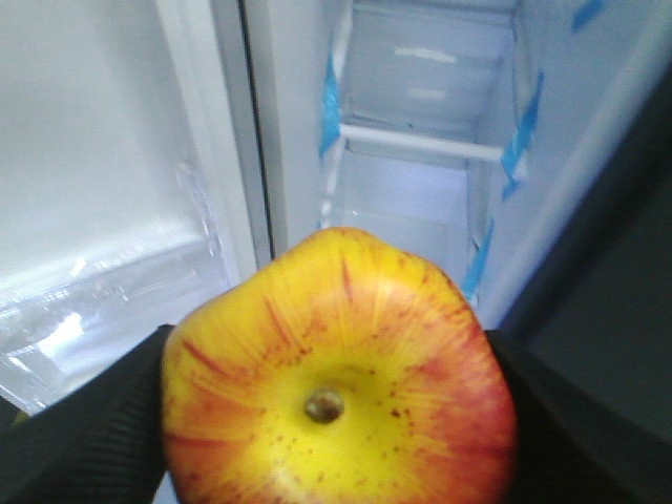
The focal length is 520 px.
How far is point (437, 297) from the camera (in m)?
0.09
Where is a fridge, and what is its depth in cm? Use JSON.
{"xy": [183, 137], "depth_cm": 46.5}
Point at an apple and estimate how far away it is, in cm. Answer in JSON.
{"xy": [339, 378], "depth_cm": 9.1}
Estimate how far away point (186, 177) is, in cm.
50.5
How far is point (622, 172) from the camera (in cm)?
52.1
